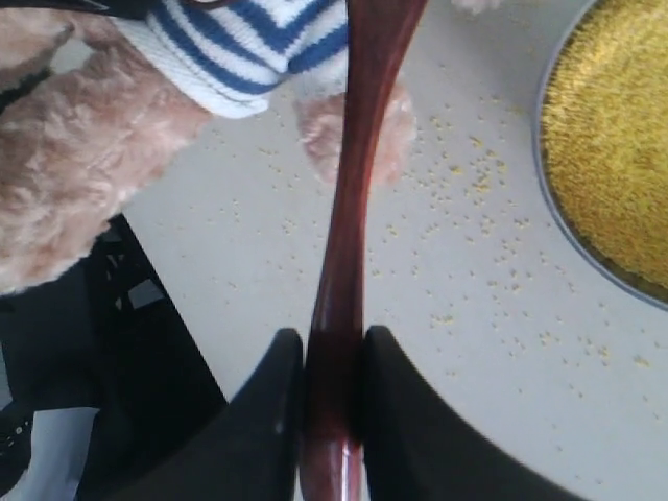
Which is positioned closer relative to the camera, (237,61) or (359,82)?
(359,82)

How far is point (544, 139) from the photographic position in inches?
8.50

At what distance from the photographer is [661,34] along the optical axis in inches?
7.71

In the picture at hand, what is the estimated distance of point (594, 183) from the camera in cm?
21.3

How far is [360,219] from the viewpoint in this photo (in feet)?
0.348

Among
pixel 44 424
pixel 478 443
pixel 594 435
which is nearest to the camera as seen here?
pixel 478 443

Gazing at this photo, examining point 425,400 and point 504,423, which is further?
point 504,423

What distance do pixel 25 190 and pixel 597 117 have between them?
0.734ft

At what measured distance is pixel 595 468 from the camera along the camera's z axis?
26.1cm

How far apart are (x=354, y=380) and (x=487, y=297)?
0.613 feet

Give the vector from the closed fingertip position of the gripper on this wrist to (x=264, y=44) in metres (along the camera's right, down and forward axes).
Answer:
(-0.025, -0.103, 0.080)

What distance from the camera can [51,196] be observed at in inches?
7.87

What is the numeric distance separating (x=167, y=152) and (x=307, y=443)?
0.506ft

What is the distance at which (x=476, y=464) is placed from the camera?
0.221ft

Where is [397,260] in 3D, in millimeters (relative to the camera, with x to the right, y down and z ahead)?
(37, 18, 293)

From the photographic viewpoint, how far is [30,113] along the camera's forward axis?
19.8 cm

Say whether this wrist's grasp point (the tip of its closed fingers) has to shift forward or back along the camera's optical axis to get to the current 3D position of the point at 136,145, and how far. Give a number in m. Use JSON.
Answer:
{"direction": "forward", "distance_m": 0.092}

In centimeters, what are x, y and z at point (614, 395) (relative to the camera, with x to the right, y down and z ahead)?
(13.9, 8.2, 25.6)

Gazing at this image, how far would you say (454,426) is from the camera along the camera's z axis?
0.078 m

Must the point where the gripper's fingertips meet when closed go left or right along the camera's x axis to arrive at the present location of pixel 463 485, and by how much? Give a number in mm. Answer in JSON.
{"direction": "right", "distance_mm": 16}

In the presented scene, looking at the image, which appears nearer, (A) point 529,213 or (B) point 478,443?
(B) point 478,443

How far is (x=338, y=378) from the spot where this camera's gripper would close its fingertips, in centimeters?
1.5

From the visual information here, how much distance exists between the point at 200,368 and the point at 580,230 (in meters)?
0.252

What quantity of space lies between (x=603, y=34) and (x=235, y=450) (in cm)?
20.5

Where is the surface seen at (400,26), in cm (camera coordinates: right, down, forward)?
(1.4, -4.1, 10.6)

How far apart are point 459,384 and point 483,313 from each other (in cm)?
4.2

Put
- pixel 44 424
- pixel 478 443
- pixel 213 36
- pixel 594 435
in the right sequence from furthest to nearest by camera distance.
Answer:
pixel 44 424
pixel 594 435
pixel 213 36
pixel 478 443
